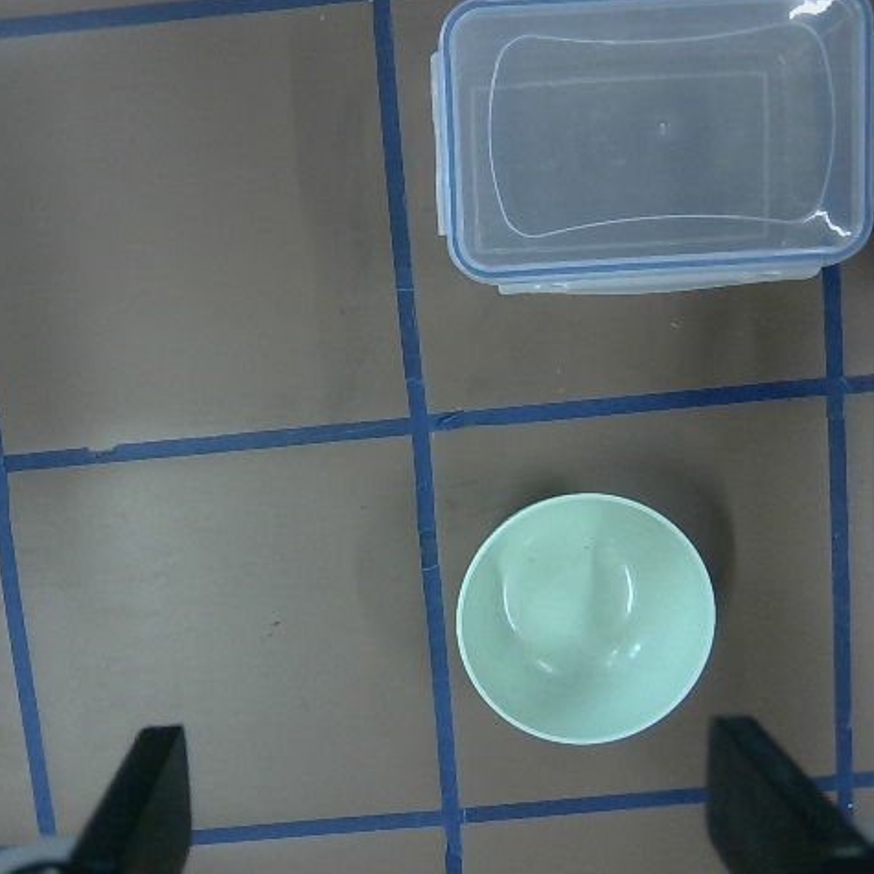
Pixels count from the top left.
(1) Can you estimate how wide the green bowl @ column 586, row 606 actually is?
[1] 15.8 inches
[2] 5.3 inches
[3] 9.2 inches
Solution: [2] 5.3 inches
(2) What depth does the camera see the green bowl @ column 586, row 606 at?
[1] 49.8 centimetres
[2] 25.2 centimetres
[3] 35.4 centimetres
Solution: [1] 49.8 centimetres
